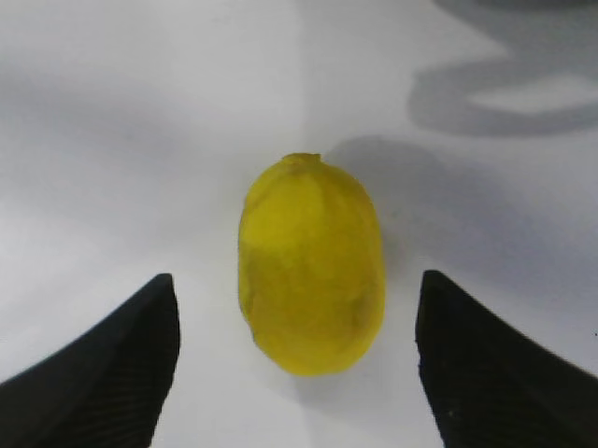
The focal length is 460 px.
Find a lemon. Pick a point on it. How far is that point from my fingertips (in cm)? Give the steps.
Where the fingertips would meet: at (296, 303), depth ≈ 12.1 cm
Lemon: at (312, 260), depth ≈ 12.8 cm
Ahead = object depth - fingertip depth = 12.8 - 12.1 = 0.7 cm
Right of the fingertips ≈ 0.4 cm
Down from the fingertips ≈ -1.0 cm
Distance = sqrt(ahead^2 + right^2 + down^2) = sqrt(0.7^2 + 0.4^2 + (-1.0)^2) = 1.3 cm
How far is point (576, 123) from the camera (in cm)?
18.7
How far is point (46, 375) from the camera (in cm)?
7.4
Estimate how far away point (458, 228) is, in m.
0.18
